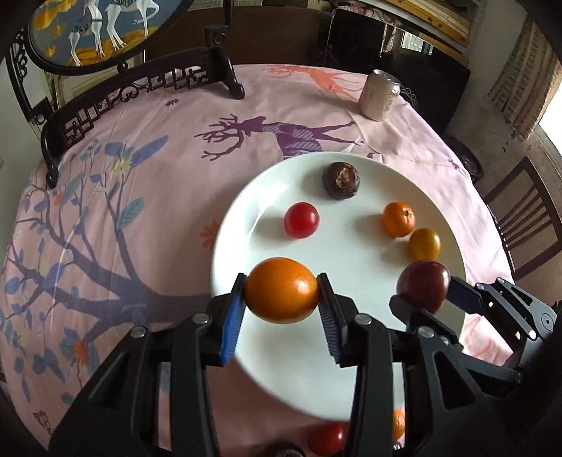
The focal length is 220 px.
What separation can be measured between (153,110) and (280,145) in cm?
24.9

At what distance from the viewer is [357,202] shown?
0.744 feet

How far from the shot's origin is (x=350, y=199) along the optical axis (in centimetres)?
22.8

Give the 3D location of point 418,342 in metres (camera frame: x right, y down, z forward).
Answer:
(0.052, 0.045, 0.060)

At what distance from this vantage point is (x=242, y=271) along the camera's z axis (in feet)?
0.55

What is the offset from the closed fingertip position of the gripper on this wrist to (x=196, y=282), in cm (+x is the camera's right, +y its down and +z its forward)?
(-7.1, 1.6, 3.9)

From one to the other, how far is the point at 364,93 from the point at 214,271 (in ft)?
1.24

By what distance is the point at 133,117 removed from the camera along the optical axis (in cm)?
28.3

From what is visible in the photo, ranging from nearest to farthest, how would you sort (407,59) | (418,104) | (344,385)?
(344,385) → (418,104) → (407,59)

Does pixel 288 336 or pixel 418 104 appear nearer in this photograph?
pixel 288 336

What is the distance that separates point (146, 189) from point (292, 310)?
0.688ft

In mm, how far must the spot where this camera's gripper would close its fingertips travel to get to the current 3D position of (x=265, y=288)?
34

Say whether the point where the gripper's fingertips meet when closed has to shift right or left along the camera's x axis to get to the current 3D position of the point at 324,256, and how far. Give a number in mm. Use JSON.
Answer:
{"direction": "right", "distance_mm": 40}

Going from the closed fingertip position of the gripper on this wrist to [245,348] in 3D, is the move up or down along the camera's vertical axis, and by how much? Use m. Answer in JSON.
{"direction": "down", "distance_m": 0.050}

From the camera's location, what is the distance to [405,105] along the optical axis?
1.314 ft

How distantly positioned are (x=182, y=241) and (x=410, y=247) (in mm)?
226

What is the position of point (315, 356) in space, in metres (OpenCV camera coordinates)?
(0.028, 0.106, 0.148)

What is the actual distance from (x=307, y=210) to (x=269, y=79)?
355 mm

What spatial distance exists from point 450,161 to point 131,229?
1.657 ft

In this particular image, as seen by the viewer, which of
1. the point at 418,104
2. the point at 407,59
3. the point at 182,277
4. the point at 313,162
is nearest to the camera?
the point at 182,277

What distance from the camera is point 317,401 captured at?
0.11 metres

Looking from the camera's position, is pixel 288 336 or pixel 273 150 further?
pixel 273 150

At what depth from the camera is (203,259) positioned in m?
0.18

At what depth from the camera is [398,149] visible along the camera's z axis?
0.29 m

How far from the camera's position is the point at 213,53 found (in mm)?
284

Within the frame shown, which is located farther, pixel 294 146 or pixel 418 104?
pixel 418 104

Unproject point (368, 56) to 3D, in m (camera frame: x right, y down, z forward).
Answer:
(0.979, -1.853, 1.729)
